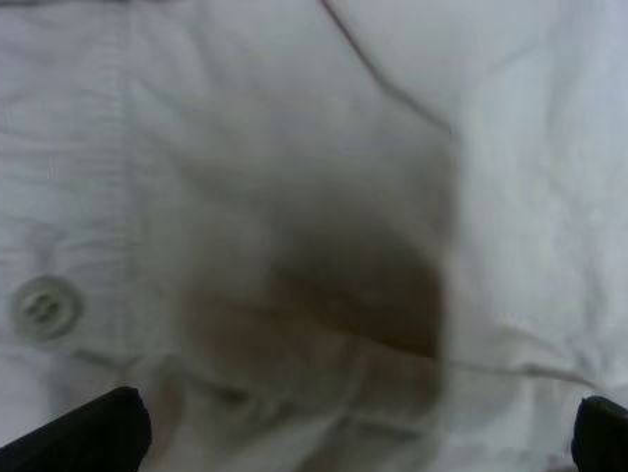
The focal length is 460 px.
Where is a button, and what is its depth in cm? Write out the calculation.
Position in the image: (45, 306)
Opposite edges: (10, 307), (81, 307)
Apparent span = 81 - 10 = 71 px
Physical span ~ 2.2 cm
Distance from the camera = focal length * physical span / apparent span = 460 * 2.2 / 71 = 14.3 cm
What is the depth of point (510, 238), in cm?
13.5
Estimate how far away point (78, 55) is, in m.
0.126
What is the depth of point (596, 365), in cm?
14.1
